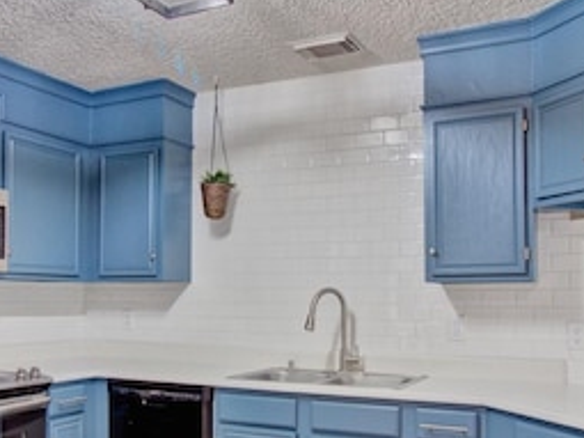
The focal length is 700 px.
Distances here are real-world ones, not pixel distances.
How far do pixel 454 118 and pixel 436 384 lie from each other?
1185mm

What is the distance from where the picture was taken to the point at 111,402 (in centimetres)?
339

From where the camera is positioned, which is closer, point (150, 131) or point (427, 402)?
point (427, 402)

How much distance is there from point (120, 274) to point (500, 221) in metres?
2.06

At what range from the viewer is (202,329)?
4.01 metres

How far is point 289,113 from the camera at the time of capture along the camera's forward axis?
3978 millimetres

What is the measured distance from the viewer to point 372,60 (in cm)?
369

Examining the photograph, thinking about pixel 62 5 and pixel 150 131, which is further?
pixel 150 131

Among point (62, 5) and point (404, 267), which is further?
point (404, 267)

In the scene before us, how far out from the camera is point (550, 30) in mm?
3107

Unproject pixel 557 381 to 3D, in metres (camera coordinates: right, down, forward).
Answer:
(1.18, 0.74, 3.17)

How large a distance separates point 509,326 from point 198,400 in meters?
1.50

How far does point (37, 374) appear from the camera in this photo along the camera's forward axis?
310 centimetres

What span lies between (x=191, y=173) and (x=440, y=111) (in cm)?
154

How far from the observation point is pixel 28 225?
3593 millimetres

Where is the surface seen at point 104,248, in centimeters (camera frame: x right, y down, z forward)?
(-110, 18, 400)

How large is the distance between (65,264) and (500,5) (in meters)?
2.49

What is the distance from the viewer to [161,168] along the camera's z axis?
12.9 ft

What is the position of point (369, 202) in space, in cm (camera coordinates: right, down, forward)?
(39, -6, 372)

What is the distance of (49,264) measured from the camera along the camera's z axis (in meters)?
3.71

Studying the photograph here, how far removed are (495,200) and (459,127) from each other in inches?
14.6
